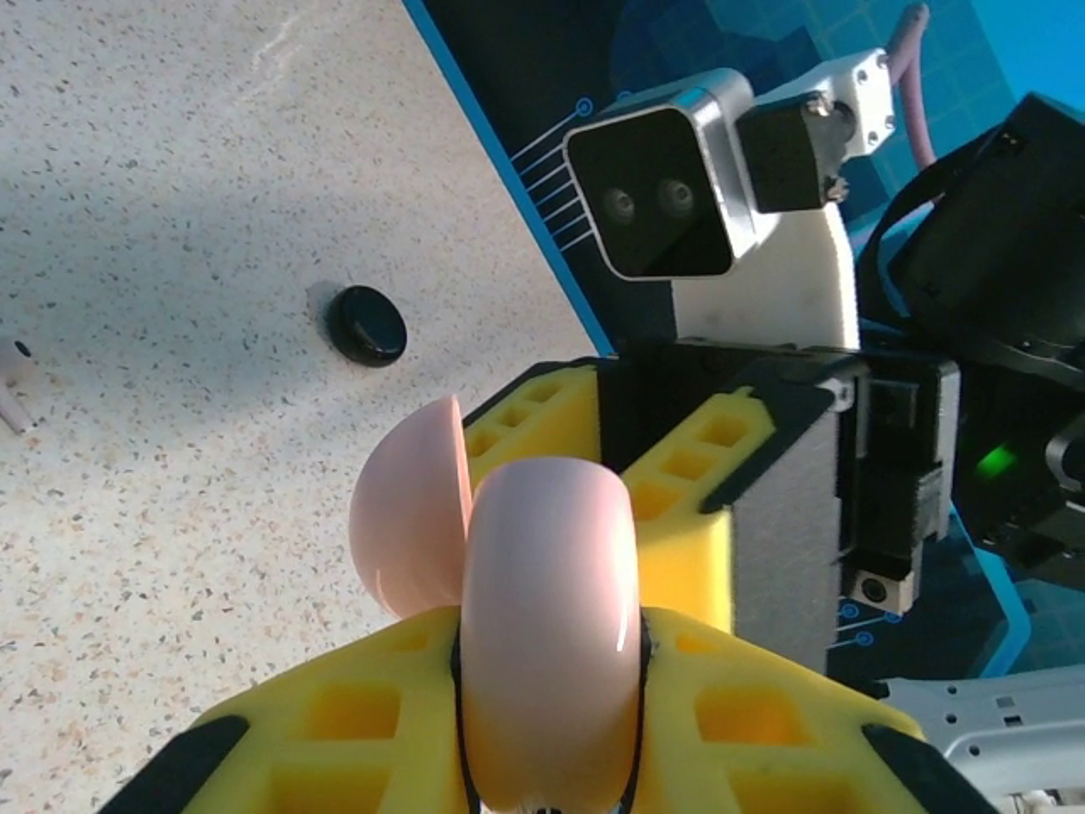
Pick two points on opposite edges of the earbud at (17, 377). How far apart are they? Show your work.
Physical size ≈ 3.1 cm
Edge pixels: (17, 341), (17, 433)
Apparent size = 433 − 341 = 92 px
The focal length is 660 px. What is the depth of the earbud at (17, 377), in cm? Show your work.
Depth = focal length × physical size ÷ apparent size = 660 × 3.1 ÷ 92 = 22.2 cm
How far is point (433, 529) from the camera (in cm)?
9.9
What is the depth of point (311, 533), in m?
0.30
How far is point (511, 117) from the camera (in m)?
0.70
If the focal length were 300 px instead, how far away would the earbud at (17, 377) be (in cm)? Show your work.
Depth = focal length × physical size ÷ apparent size = 300 × 3.1 ÷ 92 = 10.1 cm
